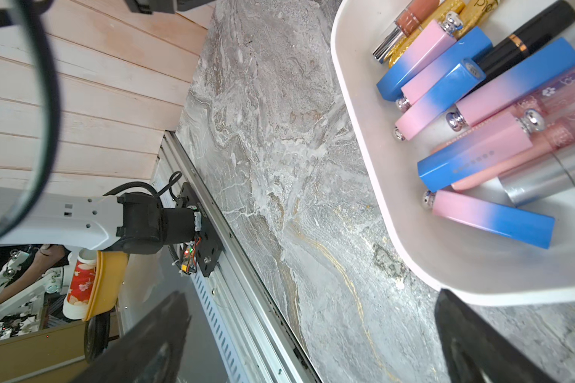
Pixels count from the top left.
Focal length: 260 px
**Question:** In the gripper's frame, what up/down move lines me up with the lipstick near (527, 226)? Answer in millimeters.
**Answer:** 24 millimeters down

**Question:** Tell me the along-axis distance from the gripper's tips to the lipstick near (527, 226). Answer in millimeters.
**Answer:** 71 millimeters

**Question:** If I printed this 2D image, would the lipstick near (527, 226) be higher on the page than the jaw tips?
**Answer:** Yes

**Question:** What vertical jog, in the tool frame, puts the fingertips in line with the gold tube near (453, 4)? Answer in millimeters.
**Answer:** 101 millimeters up

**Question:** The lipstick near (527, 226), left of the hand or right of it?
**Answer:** Right

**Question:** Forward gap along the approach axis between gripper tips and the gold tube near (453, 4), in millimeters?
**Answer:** 183 millimeters

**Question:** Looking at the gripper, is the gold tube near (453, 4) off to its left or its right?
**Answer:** Right

